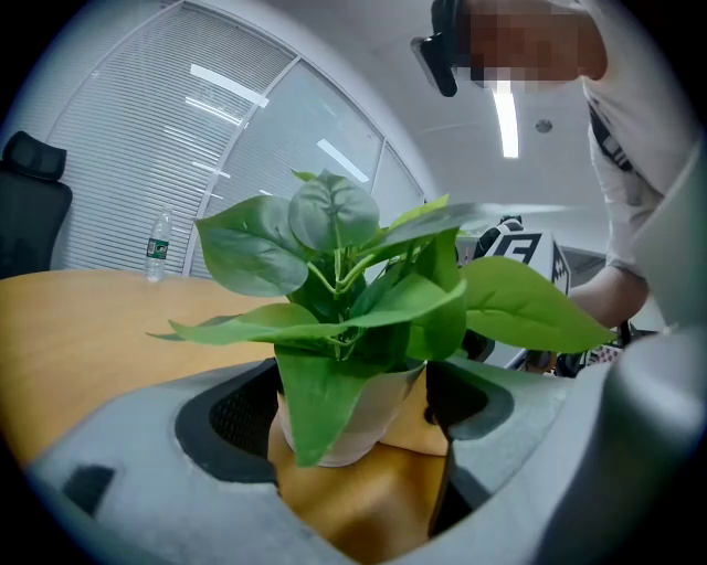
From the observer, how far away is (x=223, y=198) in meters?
0.654

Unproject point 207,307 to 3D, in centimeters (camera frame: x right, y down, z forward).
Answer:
(-34.2, 6.4, 30.7)

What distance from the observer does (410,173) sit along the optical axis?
1.922 meters

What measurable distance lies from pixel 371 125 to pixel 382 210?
885 mm

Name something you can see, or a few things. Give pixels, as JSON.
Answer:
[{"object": "water bottle", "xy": [157, 248]}, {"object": "white flower pot", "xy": [360, 425]}]

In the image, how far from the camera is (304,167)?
0.938m

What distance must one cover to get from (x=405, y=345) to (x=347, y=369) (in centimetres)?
3.5

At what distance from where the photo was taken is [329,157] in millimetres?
1059

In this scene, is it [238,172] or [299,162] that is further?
[299,162]

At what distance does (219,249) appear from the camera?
0.309 ft

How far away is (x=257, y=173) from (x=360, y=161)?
0.916 meters

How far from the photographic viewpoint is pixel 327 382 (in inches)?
2.95

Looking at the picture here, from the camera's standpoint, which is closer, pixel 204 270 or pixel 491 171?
pixel 204 270

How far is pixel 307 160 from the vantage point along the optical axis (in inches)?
37.21

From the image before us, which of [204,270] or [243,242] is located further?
[204,270]

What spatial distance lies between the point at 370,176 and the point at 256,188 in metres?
1.045

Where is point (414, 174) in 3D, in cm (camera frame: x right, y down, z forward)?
(80.7, -143.2, 199.1)

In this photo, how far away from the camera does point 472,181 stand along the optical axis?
2.285m
